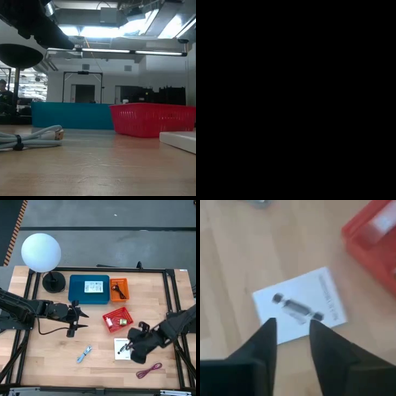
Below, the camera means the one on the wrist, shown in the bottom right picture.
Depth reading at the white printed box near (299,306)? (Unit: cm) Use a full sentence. The white printed box near (299,306) appears at a camera distance of 25.3 centimeters.
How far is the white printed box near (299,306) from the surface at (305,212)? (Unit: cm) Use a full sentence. The actual distance between the white printed box near (299,306) and the surface at (305,212) is close to 15.1 centimeters.
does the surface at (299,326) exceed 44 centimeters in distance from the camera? No
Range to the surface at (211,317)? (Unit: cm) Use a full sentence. The scene depth at the surface at (211,317) is 27.6 centimeters.
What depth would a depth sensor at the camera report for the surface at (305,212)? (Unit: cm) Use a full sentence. The scene depth at the surface at (305,212) is 28.0 centimeters.
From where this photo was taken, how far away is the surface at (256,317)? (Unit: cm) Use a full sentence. The surface at (256,317) appears at a camera distance of 27.1 centimeters.
